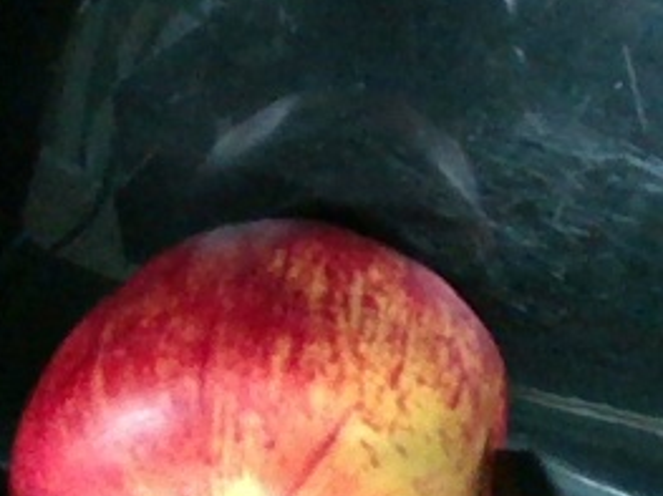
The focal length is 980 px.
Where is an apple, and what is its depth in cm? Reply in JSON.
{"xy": [255, 441], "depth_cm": 11.7}
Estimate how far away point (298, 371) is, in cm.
12.1
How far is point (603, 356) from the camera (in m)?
0.17
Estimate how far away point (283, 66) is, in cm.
16.8
